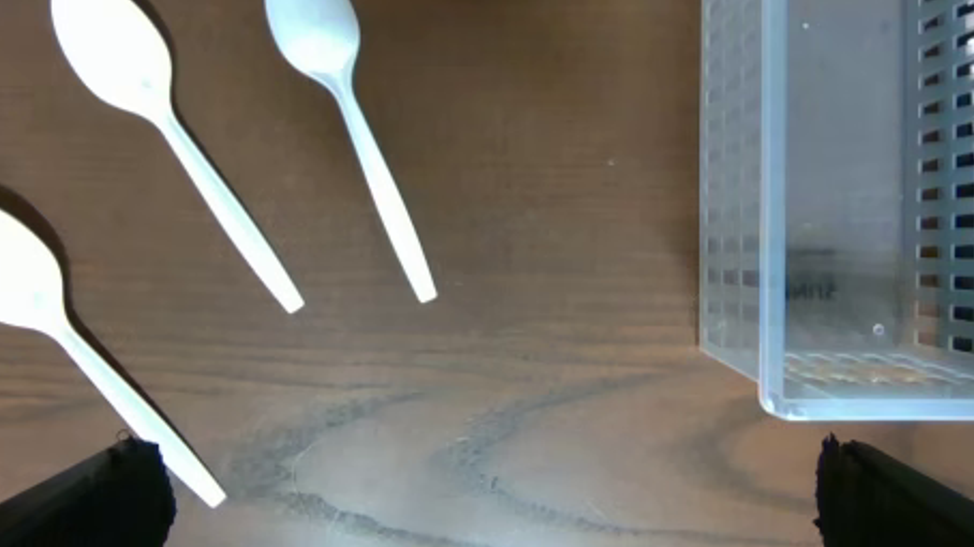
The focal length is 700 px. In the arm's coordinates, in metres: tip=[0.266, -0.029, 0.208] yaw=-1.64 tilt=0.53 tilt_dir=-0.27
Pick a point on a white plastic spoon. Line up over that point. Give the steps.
White plastic spoon: at (312, 16)
Going straight down, the gripper lands at: (426, 336)
Error right in the image ≈ -0.053 m
Error up in the image ≈ 0.141 m
Image right, in the arm's axes = (cos(yaw), sin(yaw)) = (cos(-1.64), sin(-1.64)) = (-0.069, -0.998)
Image up, in the arm's axes = (-sin(yaw), cos(yaw)) = (0.998, -0.069)
Move = error right * image right + error up * image up = -0.053 * (-0.069, -0.998) + 0.141 * (0.998, -0.069) = (0.144, 0.043) m
New position = tip + move = (0.266, -0.029) + (0.144, 0.043) = (0.410, 0.014) m
Distance to move = sqrt(0.144^2 + 0.043^2) = 0.150 m
Lined up already (within 0.02 m)? 0.150 >= 0.02, so no
